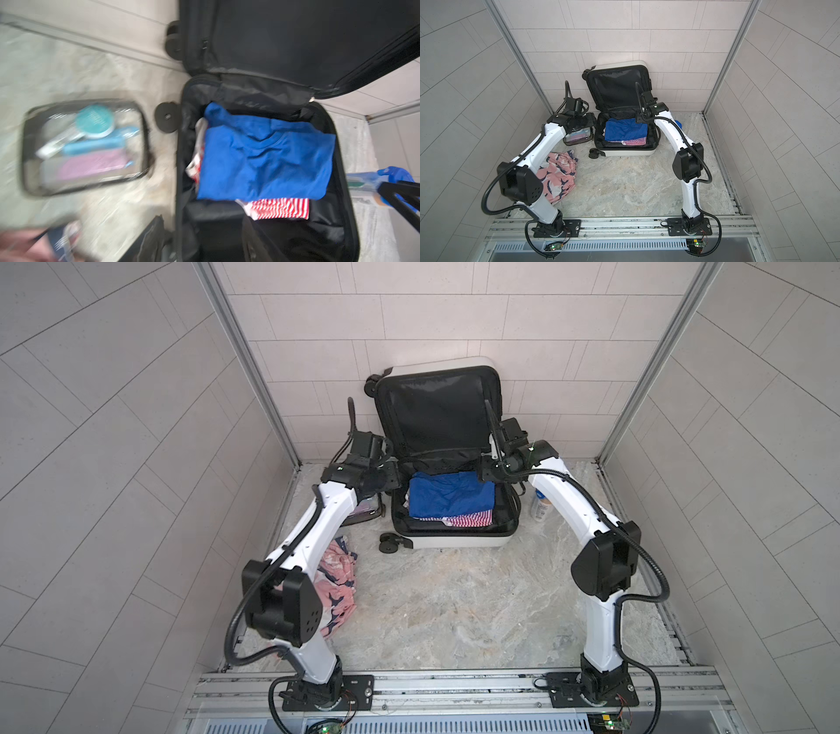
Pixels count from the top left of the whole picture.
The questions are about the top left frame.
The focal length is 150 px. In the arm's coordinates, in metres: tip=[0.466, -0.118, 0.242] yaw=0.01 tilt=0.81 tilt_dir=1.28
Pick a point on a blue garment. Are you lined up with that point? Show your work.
Blue garment: pixel (263, 158)
Spot straight below the gripper: (176, 203)
Offset right in the image: about 0.186 m
Offset up in the image: about 0.071 m
Image right, in the arm's axes = (cos(yaw), sin(yaw)) = (cos(0.01), sin(0.01)) = (1.000, 0.010)
Image up, in the arm's axes = (-sin(yaw), cos(yaw)) = (-0.010, 1.000)
Move = offset right * image right + offset up * image up = 0.186 * (1.000, 0.010) + 0.071 * (-0.010, 1.000) = (0.185, 0.073) m
Target = tip + move = (0.466, -0.118) + (0.185, 0.073) = (0.651, -0.045) m
Distance to move = sqrt(0.185^2 + 0.073^2) = 0.199 m
Lined up (within 0.02 m)? 0.199 >= 0.02, so no
